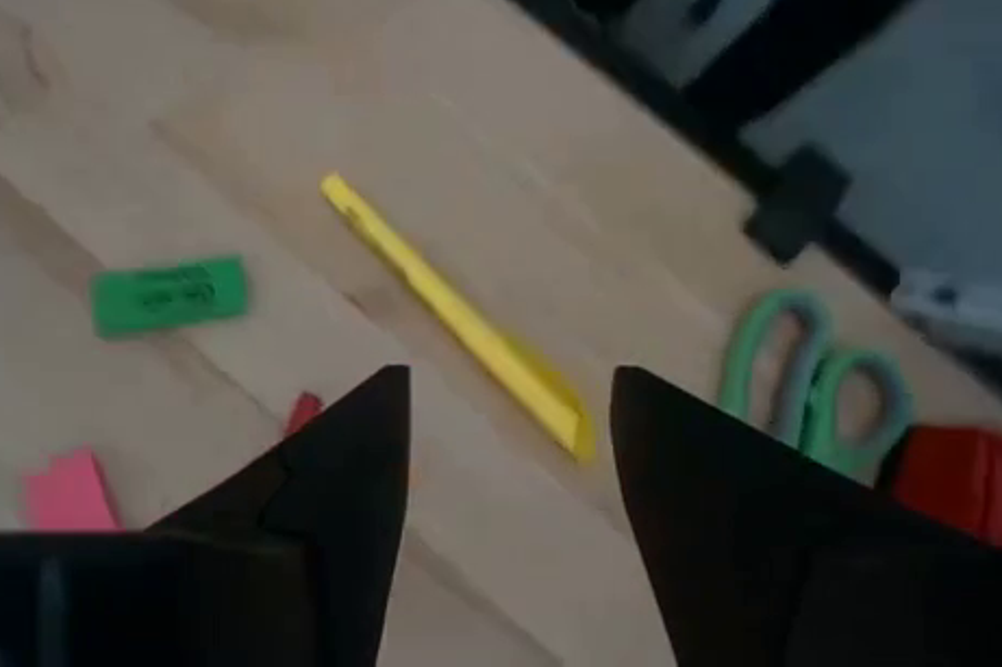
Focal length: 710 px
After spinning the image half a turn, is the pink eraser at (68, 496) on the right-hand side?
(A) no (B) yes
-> B
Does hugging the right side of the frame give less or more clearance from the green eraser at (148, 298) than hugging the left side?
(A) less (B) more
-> B
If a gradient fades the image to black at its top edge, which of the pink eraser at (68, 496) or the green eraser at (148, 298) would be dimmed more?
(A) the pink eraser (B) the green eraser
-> B
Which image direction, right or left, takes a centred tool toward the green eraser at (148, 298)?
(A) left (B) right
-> A
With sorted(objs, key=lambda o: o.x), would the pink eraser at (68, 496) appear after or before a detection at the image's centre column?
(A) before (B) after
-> A
